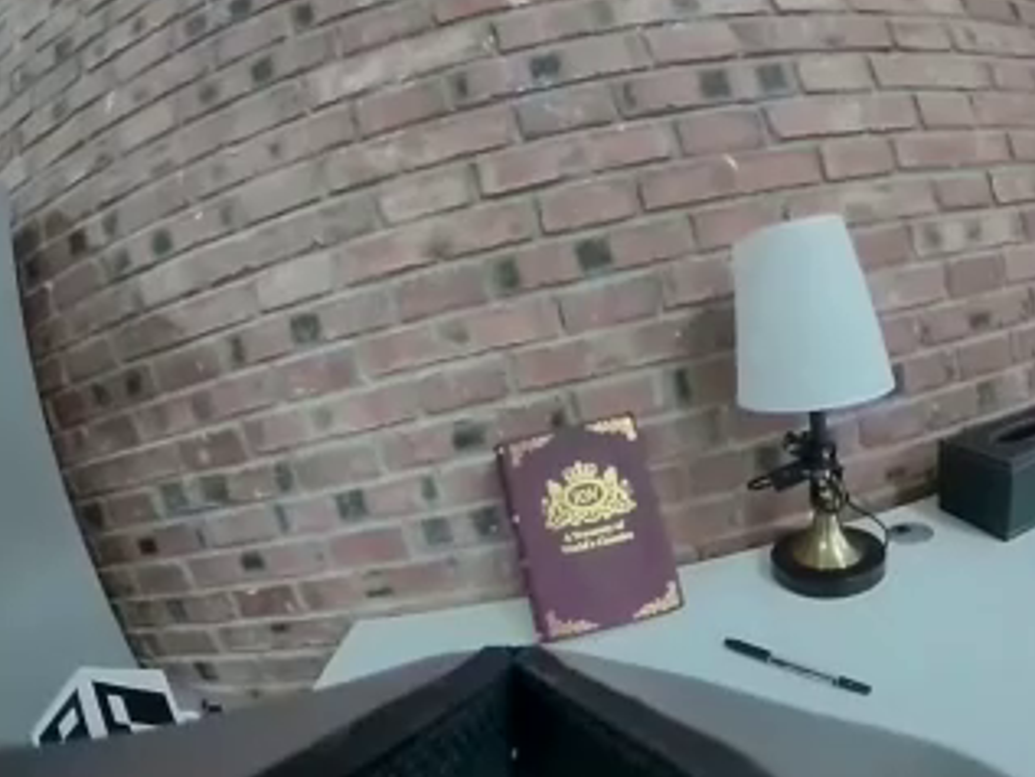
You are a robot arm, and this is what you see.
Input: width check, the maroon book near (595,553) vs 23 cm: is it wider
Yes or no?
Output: No.
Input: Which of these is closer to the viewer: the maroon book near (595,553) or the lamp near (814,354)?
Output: Looking at the maroon book near (595,553) and the lamp near (814,354), the camera sits closer to the lamp.
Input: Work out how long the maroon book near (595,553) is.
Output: The true length of the maroon book near (595,553), not its pixel size, is 21.6 cm.
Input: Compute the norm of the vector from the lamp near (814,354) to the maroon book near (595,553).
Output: Measured point to point, the lamp near (814,354) and the maroon book near (595,553) are 29.0 cm apart.
